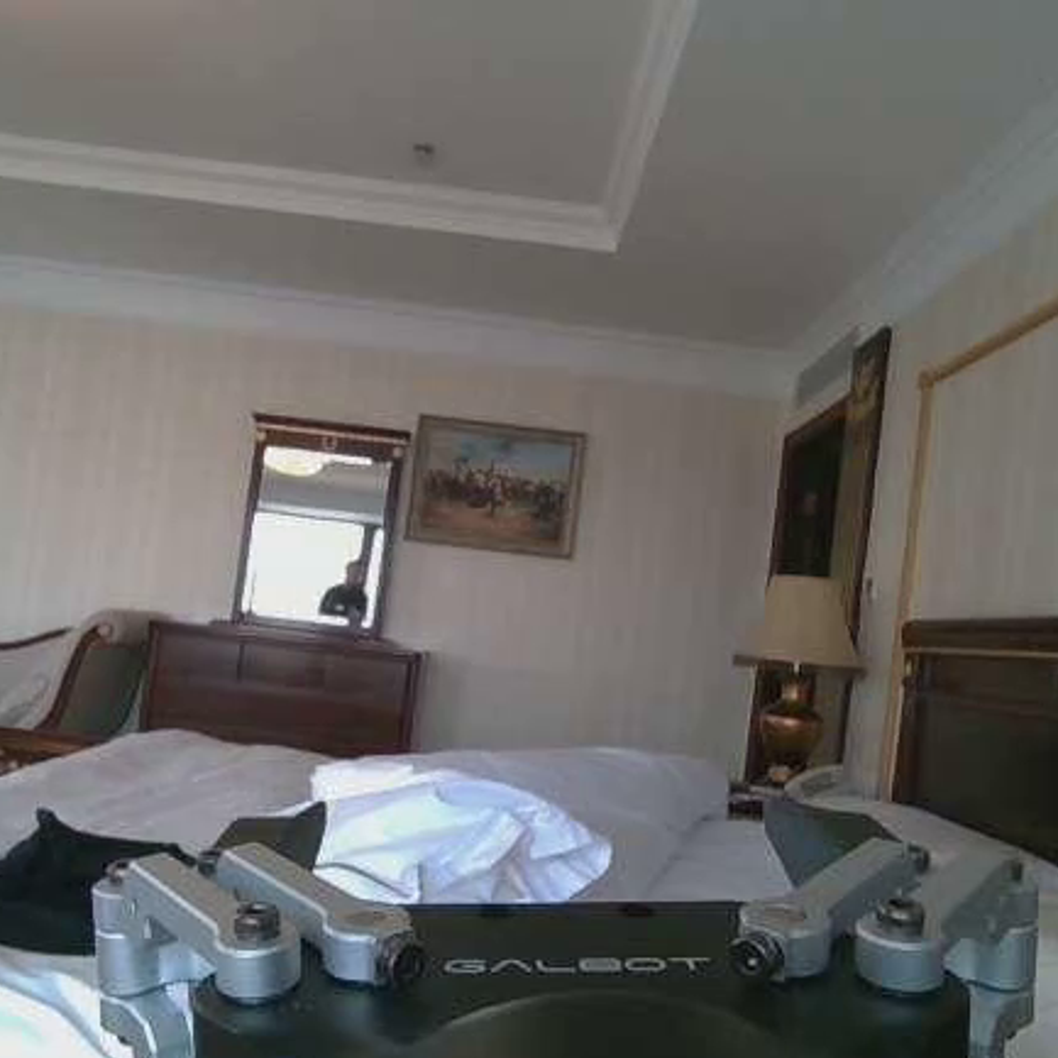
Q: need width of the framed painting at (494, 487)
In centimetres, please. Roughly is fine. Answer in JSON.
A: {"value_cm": 75}
